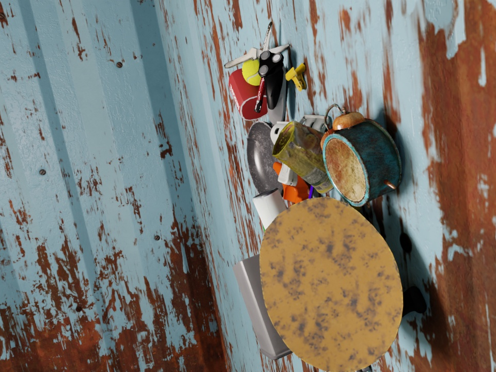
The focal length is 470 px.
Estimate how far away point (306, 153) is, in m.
0.740
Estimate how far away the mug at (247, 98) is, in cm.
116.1
